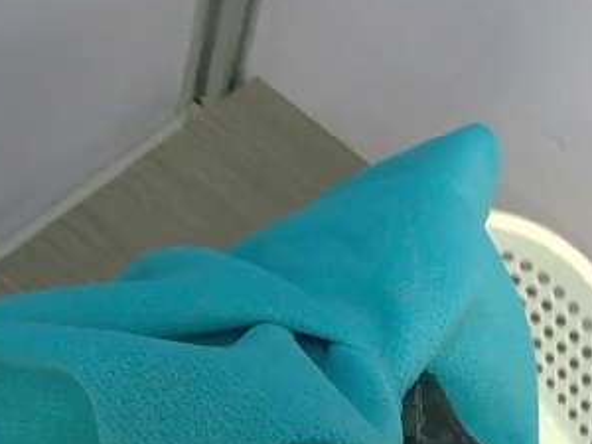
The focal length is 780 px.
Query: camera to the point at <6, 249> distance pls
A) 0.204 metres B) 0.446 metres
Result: B) 0.446 metres
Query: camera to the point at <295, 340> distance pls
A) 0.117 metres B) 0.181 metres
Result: A) 0.117 metres
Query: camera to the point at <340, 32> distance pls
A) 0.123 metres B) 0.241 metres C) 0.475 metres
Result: C) 0.475 metres
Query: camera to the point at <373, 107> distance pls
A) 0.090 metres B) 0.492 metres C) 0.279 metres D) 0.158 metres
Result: B) 0.492 metres
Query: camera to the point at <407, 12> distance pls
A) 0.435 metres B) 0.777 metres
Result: A) 0.435 metres
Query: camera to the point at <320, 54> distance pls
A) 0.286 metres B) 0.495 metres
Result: B) 0.495 metres
